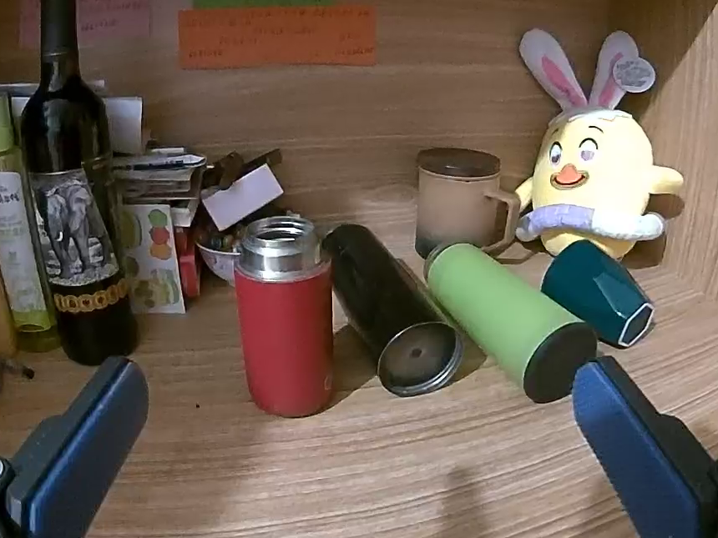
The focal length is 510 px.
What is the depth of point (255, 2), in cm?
48.9
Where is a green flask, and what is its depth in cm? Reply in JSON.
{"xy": [508, 323], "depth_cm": 35.1}
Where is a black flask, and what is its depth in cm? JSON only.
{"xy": [391, 320], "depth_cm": 34.9}
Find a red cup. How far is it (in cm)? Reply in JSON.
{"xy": [285, 314], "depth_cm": 29.9}
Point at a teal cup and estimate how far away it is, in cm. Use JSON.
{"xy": [599, 295], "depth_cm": 39.5}
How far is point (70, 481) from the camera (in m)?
0.07
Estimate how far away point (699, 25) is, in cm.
44.2
